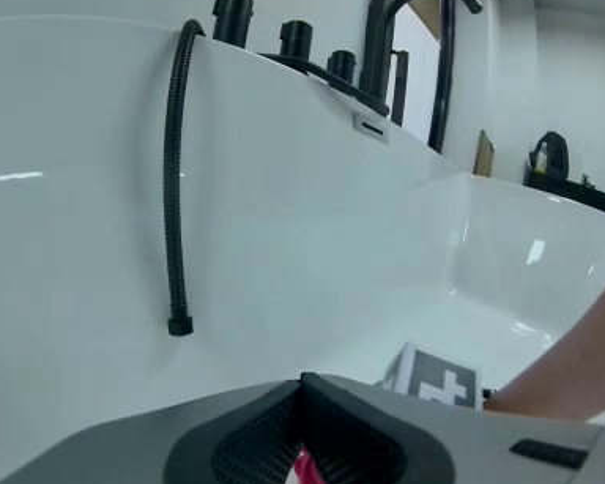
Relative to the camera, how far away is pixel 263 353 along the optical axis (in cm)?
27.6

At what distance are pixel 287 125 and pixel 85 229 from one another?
229 mm

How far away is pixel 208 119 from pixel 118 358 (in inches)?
9.27

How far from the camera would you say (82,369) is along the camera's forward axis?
0.141 meters

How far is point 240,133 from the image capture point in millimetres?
229

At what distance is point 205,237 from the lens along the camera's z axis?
21.5 cm

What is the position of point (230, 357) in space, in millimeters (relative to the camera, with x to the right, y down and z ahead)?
(-81, 130, 244)

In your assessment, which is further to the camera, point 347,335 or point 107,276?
point 347,335

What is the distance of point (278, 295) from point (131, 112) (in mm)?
239

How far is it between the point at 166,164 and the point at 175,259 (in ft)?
0.247

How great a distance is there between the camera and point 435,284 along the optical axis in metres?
0.706

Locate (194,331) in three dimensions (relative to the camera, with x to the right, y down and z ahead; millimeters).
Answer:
(-108, 88, 213)

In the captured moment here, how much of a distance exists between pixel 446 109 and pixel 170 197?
202.9 cm

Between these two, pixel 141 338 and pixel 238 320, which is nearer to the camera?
pixel 141 338

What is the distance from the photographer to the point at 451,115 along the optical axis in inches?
59.94

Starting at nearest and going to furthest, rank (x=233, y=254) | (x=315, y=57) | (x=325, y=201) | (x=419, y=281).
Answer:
(x=233, y=254) < (x=325, y=201) < (x=419, y=281) < (x=315, y=57)

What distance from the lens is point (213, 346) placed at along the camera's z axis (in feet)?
0.749

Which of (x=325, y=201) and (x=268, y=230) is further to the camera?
(x=325, y=201)

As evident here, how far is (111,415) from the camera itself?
155 mm

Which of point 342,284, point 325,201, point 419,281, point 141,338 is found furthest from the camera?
point 419,281

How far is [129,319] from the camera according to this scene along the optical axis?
0.563ft

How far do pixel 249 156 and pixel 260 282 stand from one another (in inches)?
5.41

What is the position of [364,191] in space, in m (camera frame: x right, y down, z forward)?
(0.101, -0.083, 0.381)
